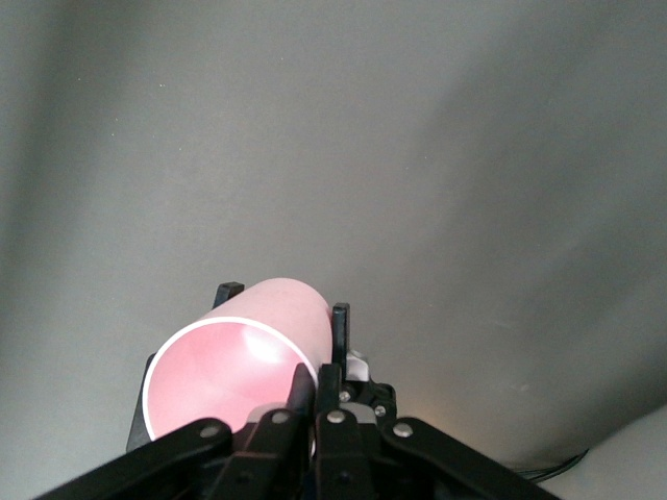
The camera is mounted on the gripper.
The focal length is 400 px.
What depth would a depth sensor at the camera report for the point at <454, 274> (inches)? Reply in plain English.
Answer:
Looking through the camera, the point at <454, 274> is about 24.0 in away.
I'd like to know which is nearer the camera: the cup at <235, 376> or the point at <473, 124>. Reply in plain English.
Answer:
When the cup at <235, 376> and the point at <473, 124> are compared by distance to the camera, the closer is the cup at <235, 376>.
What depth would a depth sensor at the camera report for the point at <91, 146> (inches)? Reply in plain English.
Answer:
The point at <91, 146> lies at roughly 21.7 in from the camera.
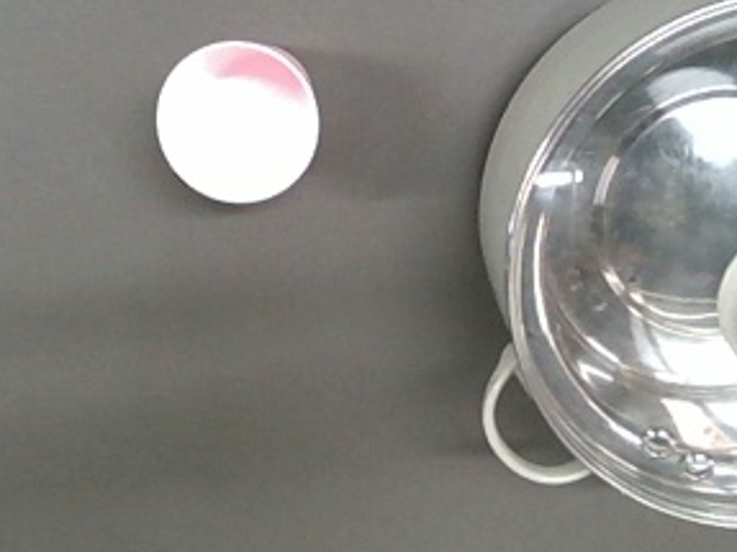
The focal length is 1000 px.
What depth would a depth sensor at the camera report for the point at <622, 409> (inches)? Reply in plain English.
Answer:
Looking through the camera, the point at <622, 409> is about 17.8 in away.
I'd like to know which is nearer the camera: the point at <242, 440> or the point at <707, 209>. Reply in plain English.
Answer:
When the point at <242, 440> and the point at <707, 209> are compared by distance to the camera, the closer is the point at <707, 209>.
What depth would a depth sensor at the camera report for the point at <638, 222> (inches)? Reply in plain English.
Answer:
The point at <638, 222> lies at roughly 20.4 in from the camera.
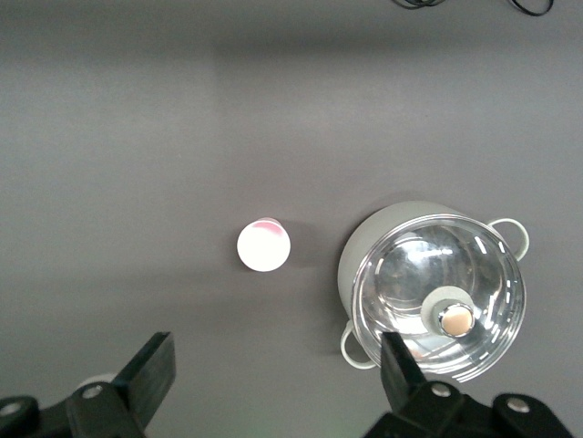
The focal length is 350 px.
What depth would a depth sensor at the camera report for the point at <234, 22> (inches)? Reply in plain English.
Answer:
Looking through the camera, the point at <234, 22> is about 21.2 in away.
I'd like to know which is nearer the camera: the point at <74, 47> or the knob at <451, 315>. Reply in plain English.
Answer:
When the point at <74, 47> and the knob at <451, 315> are compared by distance to the camera, the closer is the knob at <451, 315>.
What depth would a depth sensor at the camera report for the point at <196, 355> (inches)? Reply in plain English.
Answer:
The point at <196, 355> lies at roughly 24.9 in from the camera.
